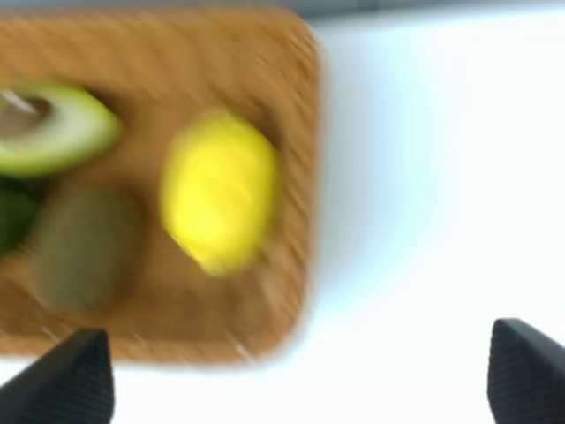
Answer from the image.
<question>I need to know if the point at [342, 97] is closer than 20 cm to the camera. True or false?</question>
<answer>false</answer>
<question>Depth estimate for the point at [109, 102], please.</question>
<answer>The camera is 35.0 cm from the point at [109, 102].</answer>
<question>Report the depth value at the point at [520, 117].</question>
<answer>Roughly 32.6 cm from the viewpoint.</answer>
<question>Please report the distance between the lens and the point at [487, 186].</question>
<answer>Somewhere near 33.0 cm.</answer>
<question>Find the distance between the point at [381, 198] and the camera.</question>
<answer>It's 33.5 cm away.</answer>
<question>Checking: how far is the point at [282, 130] from my camera right now?</question>
<answer>The point at [282, 130] sits about 33.6 cm away.</answer>
<question>Let me know the depth of the point at [531, 194].</question>
<answer>About 32.8 cm.</answer>
